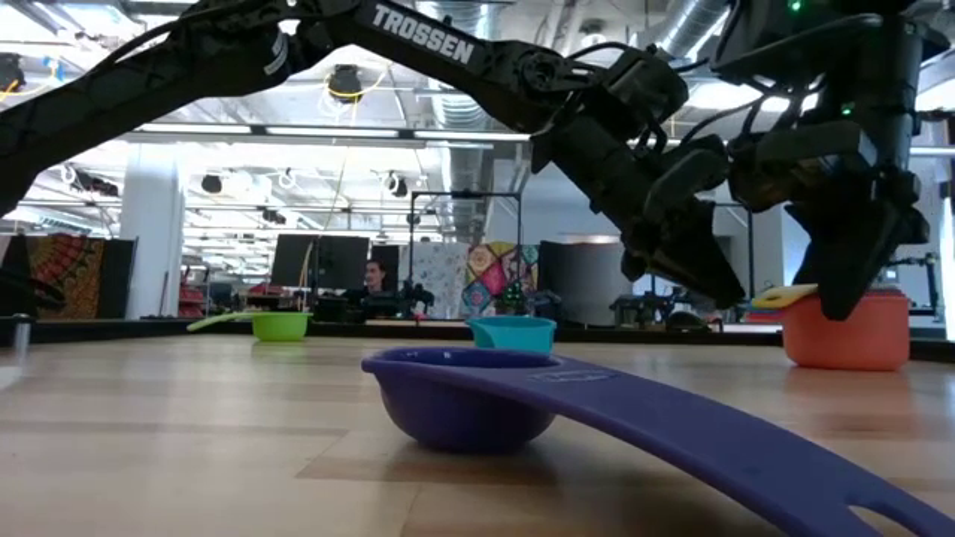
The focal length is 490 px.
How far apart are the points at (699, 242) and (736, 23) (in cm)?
16.1
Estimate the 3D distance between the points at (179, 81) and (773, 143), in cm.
43.8
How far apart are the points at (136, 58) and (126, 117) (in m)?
0.047
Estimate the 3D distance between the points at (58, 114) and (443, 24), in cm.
31.1
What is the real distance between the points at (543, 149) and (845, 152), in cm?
22.5
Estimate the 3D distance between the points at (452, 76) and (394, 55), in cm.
5.7
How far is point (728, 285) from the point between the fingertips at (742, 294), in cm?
1.7
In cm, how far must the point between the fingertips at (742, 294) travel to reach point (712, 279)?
3.0
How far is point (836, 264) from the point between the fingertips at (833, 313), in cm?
3.4
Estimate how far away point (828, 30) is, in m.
0.317
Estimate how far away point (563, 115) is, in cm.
48.4
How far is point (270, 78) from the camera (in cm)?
43.5
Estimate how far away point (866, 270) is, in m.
0.317
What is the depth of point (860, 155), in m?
0.261
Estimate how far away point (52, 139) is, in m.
0.377
